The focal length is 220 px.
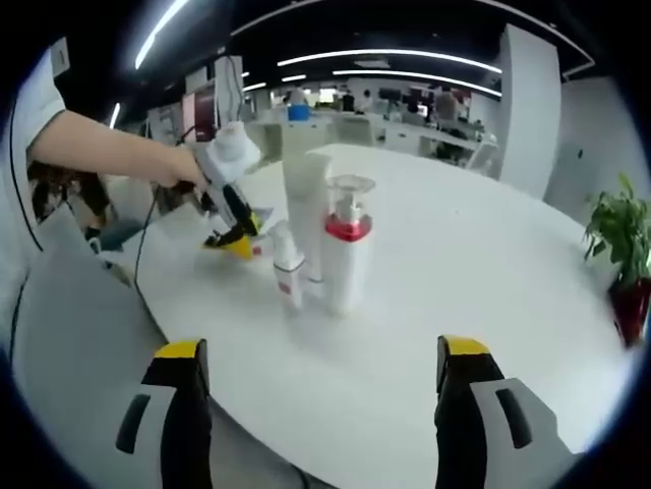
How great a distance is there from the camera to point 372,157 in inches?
35.67

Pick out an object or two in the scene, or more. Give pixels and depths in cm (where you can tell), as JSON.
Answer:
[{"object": "small white bottle", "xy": [287, 271], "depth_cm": 21.9}, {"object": "red collar", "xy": [348, 229], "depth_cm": 19.3}, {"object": "tall white tube", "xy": [306, 210], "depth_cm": 21.7}, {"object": "potted plant", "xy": [616, 224]}]

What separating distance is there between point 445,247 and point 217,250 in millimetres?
444

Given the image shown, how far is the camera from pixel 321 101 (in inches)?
160.04

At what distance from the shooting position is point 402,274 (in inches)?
12.66

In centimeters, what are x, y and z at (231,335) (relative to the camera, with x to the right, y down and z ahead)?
(-11.5, 11.4, 24.1)

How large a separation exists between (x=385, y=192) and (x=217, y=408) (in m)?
0.606

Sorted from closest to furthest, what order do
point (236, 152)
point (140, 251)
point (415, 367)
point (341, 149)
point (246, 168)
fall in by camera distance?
point (415, 367), point (236, 152), point (246, 168), point (140, 251), point (341, 149)

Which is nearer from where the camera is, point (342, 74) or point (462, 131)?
point (462, 131)

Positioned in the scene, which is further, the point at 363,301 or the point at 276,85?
the point at 276,85

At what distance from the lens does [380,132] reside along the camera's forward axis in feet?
7.027

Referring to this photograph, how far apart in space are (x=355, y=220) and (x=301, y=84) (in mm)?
5208

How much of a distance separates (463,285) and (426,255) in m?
0.090

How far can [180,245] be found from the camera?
40.3cm

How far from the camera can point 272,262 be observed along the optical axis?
355 mm

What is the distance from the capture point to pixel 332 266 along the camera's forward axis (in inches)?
8.46

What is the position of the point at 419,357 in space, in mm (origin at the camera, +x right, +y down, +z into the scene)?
(115, 130, 210)

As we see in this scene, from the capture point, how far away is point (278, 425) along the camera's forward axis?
15.5 centimetres
